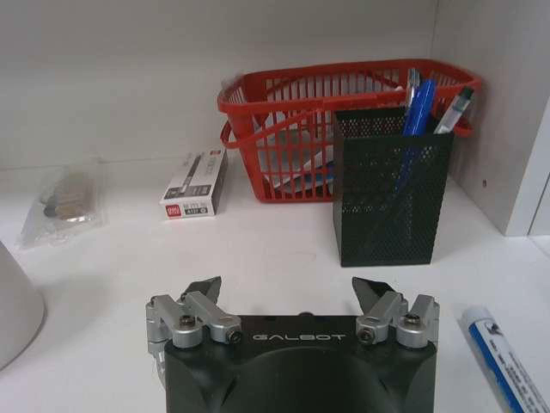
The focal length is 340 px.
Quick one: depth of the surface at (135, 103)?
about 49.0 centimetres
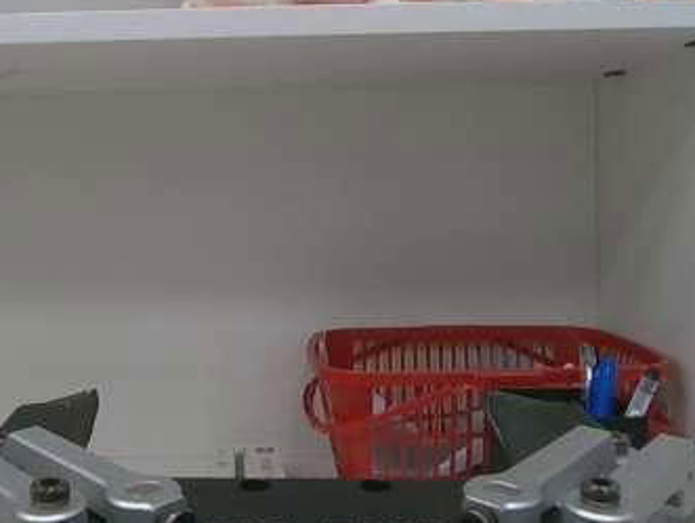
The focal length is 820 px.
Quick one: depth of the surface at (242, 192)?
about 71.7 centimetres
